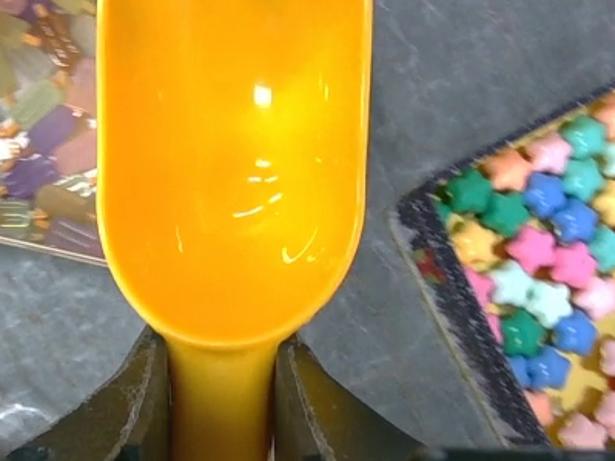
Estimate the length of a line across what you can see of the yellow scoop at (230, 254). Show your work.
Real size: about 5.3 cm
Opposite edges: (107, 254), (352, 254)
Size in the image = 352 - 107 = 245 px
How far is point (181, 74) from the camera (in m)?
0.145
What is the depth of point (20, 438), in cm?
30.2
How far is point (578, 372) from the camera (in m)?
0.317
